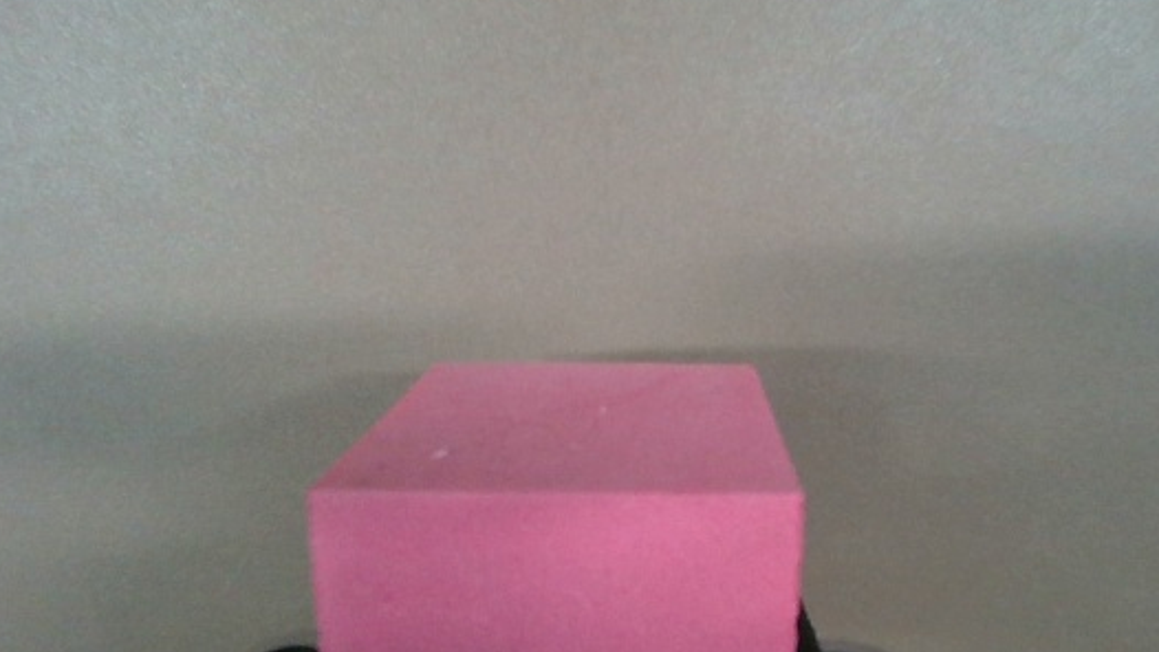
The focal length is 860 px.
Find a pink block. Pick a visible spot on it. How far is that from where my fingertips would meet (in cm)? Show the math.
Where the fingertips would meet: at (588, 616), depth ≈ 16.4 cm
Pink block: at (558, 547), depth ≈ 10.2 cm
Ahead = object depth - fingertip depth = 10.2 - 16.4 = -6.2 cm
Right of the fingertips ≈ 0.0 cm
Down from the fingertips ≈ -3.2 cm
Total distance = sqrt(ahead^2 + right^2 + down^2) = sqrt((-6.2)^2 + 0.0^2 + (-3.2)^2) = 7.0 cm
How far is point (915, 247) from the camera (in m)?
0.202
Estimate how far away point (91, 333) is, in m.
0.200
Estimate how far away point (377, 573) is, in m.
0.103
